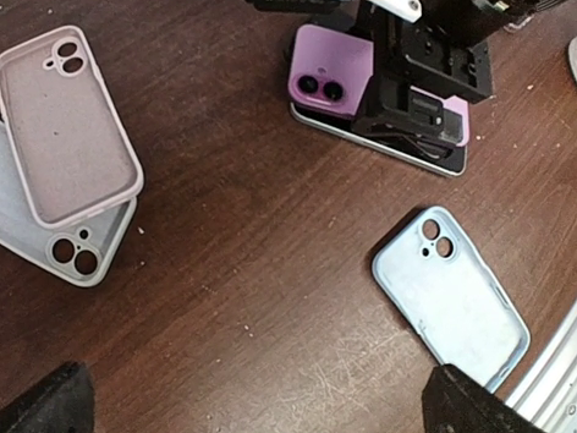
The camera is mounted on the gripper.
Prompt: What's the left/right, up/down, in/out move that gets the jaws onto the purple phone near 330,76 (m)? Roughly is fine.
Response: 0.05 m right, 0.04 m up and 0.22 m forward, relative to the hand.

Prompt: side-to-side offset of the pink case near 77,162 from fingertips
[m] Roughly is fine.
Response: Roughly 0.12 m left.

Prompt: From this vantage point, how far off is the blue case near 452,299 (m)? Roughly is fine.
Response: Estimated at 0.28 m.

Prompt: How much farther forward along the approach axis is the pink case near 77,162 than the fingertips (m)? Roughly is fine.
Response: Approximately 0.17 m.

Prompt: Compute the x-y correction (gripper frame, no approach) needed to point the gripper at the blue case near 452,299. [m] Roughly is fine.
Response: The in-plane displacement from the gripper axis to the blue case near 452,299 amounts to 0.15 m right and 0.11 m down.

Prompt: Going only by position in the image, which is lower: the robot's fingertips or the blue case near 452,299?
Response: In the image, the robot's fingertips appear lower than the blue case near 452,299.

